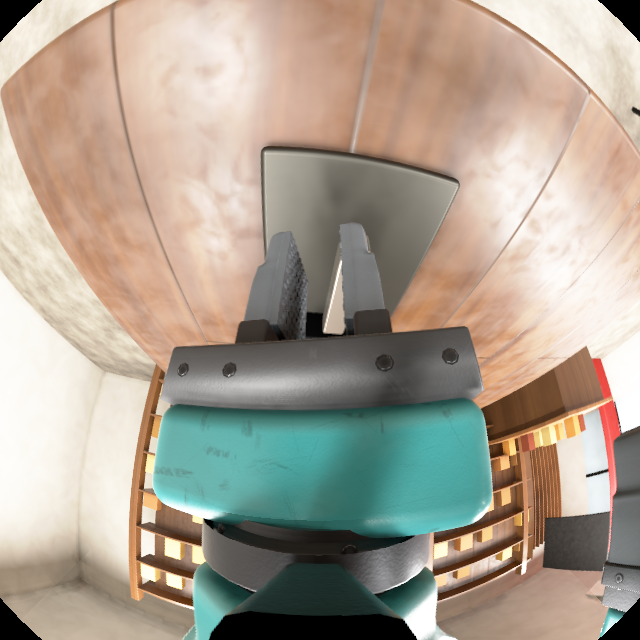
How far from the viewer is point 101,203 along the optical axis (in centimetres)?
13.3

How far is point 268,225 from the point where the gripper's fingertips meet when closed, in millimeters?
54

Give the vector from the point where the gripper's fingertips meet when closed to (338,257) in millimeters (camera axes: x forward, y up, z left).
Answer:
(26, 6, -10)

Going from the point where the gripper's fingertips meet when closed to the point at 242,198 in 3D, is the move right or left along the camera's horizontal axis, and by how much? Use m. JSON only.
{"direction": "left", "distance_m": 0.051}

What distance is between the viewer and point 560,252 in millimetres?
158

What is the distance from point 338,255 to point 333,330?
0.258 ft

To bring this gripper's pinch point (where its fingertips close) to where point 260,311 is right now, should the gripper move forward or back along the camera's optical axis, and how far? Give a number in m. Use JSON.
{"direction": "back", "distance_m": 0.040}

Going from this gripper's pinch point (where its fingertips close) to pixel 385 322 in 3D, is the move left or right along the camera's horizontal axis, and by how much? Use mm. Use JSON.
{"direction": "right", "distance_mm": 19}

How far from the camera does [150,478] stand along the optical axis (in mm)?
2608

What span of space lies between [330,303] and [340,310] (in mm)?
11

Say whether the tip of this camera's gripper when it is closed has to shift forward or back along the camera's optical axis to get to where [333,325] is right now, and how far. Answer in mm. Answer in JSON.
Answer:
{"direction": "forward", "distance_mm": 82}

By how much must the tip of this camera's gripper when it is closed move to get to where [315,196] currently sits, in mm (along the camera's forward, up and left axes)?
(11, 40, 4)

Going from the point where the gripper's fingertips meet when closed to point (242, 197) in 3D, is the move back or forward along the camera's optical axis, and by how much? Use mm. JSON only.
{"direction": "forward", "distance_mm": 19}

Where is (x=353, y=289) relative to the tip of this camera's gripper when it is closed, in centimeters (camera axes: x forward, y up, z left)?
(-4.1, -2.2, -1.0)

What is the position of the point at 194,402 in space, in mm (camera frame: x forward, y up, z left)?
(65, -24, 36)

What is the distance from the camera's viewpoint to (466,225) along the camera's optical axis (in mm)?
155

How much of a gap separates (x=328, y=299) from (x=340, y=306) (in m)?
0.011

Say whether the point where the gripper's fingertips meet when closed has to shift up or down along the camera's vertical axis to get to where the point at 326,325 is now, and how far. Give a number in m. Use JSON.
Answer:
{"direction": "down", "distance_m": 0.037}

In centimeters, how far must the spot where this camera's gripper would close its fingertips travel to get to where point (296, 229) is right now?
4.5

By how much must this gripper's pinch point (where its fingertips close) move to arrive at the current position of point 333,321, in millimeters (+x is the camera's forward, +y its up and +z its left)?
(77, -34, -10)
